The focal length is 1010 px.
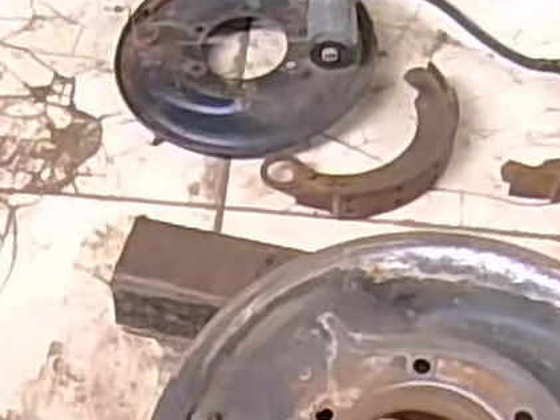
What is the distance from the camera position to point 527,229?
3.189 feet

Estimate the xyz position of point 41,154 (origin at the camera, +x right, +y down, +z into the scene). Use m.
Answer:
(-0.237, -0.055, 0.996)

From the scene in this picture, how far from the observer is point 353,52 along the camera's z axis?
101.2cm

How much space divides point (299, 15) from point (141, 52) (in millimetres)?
173

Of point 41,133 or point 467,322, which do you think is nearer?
point 467,322

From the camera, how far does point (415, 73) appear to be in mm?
1049

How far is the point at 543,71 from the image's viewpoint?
1096mm

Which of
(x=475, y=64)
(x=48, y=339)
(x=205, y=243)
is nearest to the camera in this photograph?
(x=205, y=243)

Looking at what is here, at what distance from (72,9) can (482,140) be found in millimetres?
474

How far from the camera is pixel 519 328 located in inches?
21.65

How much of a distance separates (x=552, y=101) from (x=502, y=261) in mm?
566

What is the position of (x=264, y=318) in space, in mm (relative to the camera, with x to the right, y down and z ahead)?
(-9, 59, 553)

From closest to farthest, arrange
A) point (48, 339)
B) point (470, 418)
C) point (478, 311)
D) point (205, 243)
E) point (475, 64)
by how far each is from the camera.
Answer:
1. point (470, 418)
2. point (478, 311)
3. point (205, 243)
4. point (48, 339)
5. point (475, 64)

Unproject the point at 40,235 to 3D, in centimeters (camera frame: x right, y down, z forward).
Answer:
(-22.3, 2.4, 93.4)

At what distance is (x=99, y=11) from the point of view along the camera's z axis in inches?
43.76

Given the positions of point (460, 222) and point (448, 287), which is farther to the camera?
point (460, 222)

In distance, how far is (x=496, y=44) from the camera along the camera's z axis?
1.11 meters

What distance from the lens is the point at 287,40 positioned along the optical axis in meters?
1.07

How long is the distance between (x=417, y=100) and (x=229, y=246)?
376 millimetres

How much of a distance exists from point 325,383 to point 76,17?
0.70 meters

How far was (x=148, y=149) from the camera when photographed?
39.42 inches

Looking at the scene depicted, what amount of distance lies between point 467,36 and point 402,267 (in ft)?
2.02
